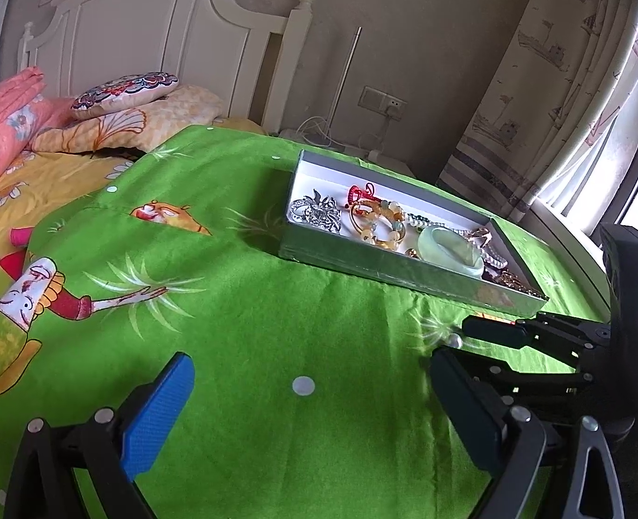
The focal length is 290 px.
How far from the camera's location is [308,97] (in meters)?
0.964

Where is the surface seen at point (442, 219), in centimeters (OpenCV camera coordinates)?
(17.0, -5.6, 37.0)

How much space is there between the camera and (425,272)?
217 millimetres

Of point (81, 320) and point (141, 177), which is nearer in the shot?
point (81, 320)

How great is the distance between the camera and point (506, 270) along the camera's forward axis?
30.4 cm

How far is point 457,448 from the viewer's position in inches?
5.16

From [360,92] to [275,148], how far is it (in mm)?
767

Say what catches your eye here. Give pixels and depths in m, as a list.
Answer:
- tray (337, 257): 0.211 m

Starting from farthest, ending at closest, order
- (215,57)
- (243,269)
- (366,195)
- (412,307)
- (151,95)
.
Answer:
(215,57) > (151,95) > (366,195) > (412,307) > (243,269)

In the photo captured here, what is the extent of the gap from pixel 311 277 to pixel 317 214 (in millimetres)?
70

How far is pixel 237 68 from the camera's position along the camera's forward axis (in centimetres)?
85.3

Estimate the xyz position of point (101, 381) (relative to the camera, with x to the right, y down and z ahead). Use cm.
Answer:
(-10.9, 6.0, 10.4)

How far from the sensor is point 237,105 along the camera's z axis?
37.19 inches

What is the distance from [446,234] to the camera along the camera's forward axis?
0.988 feet

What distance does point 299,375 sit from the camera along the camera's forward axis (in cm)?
14.7

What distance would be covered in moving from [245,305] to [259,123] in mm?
1003

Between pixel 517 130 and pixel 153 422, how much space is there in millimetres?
1024

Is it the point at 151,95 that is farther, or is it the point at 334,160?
the point at 151,95
